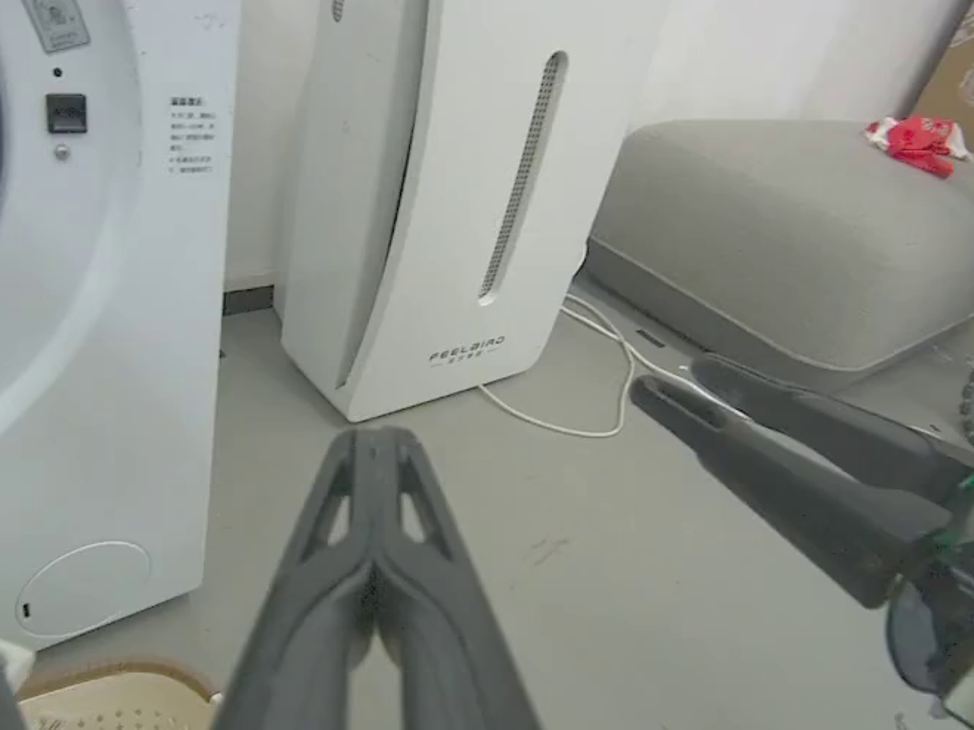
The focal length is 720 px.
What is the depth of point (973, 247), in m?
1.445
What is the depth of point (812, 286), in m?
1.259
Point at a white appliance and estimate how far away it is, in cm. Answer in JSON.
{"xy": [493, 6], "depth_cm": 69.9}
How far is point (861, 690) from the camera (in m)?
0.799
